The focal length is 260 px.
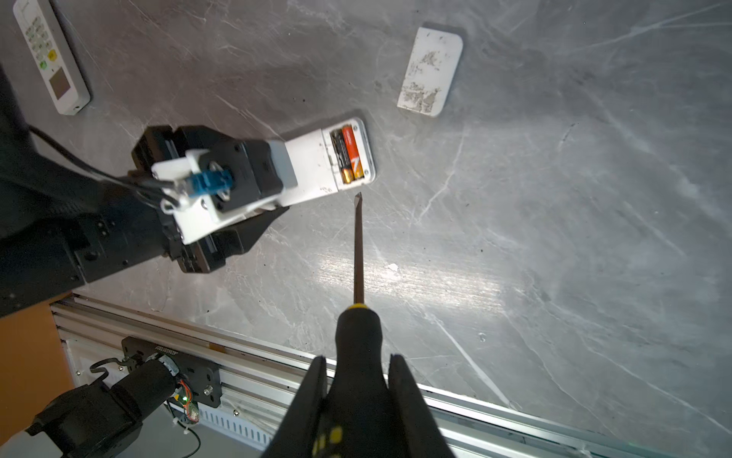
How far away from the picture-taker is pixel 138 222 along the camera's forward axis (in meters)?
0.173

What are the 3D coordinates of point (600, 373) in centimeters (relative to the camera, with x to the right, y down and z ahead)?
(20.6, 12.0, 21.7)

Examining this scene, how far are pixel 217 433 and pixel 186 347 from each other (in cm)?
14.3

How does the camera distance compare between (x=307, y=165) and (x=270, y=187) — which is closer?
(x=270, y=187)

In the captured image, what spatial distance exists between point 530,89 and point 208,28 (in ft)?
1.001

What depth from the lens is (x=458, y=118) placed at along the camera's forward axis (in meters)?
0.209

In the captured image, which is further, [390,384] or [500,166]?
[500,166]

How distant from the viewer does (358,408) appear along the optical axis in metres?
0.067

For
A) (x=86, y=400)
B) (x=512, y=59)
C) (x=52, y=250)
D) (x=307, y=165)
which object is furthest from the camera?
(x=86, y=400)

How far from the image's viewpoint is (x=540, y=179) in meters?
0.201

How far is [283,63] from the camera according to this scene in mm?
245

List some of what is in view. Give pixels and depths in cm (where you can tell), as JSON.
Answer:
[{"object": "screwdriver", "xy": [359, 245]}, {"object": "loose cover", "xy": [431, 71], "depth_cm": 19.9}, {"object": "batteries", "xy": [348, 155], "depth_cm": 23.1}]

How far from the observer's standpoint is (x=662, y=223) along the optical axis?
0.601 feet

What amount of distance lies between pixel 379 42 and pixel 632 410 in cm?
35.8

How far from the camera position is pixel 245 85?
0.263m

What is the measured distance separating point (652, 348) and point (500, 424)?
14.5 cm

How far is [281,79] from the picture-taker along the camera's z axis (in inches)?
9.83

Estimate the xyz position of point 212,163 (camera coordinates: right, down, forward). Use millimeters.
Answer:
(-86, -32, 152)
